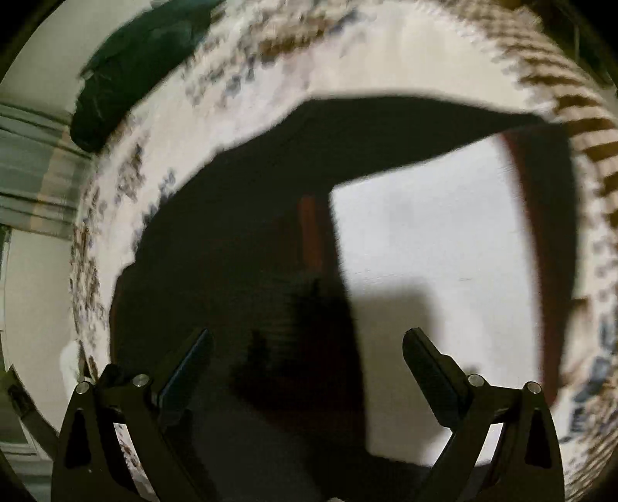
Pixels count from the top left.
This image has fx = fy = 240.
Q: Which one is more distant from the lens: point (x=126, y=251) or point (x=228, y=229)?
A: point (x=126, y=251)
Q: Which one is closer up, point (x=449, y=294) or point (x=242, y=283)?
A: point (x=449, y=294)
Q: Say the depth of the white panel located at (x=432, y=247). In centimeters, please. Number only.
A: 13.8
Q: Less than 13 cm between the lens and point (x=369, y=103)? Return a boolean.
A: False
Q: Which one is deeper in the image, point (x=468, y=256) or point (x=250, y=333)?
A: point (x=250, y=333)
Q: How far from point (x=126, y=251) is the white panel located at (x=432, y=247)? In centimeters, please. Number only.
A: 49.3
